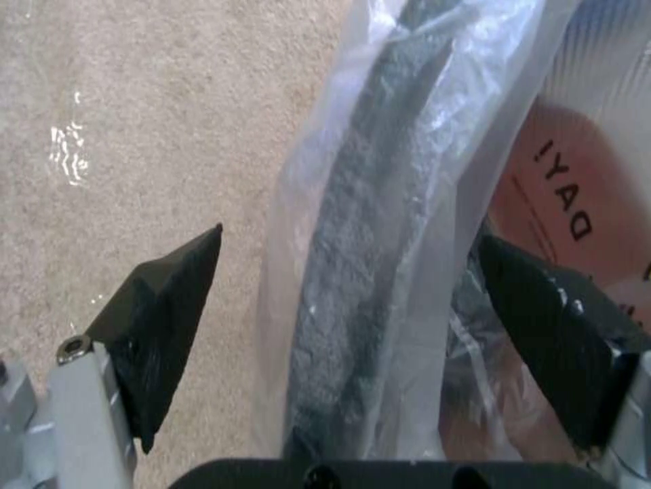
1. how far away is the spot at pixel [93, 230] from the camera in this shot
11.3 in
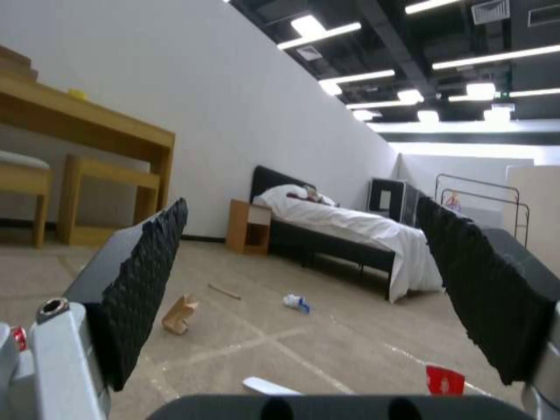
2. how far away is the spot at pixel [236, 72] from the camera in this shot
131.1 in
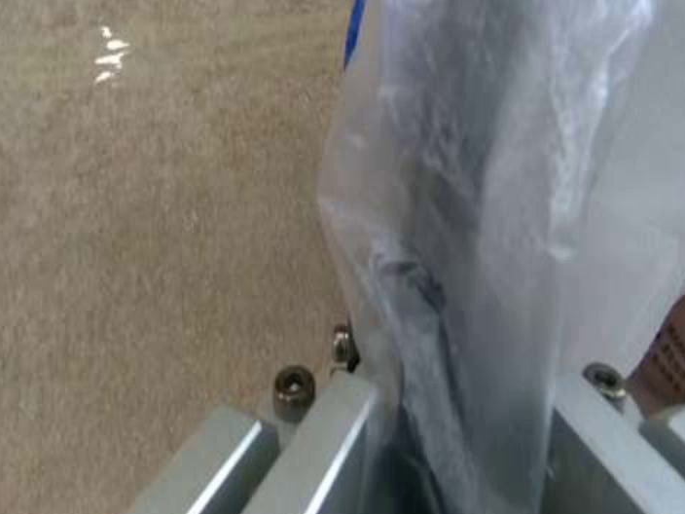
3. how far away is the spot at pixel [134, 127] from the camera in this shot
14.6 in
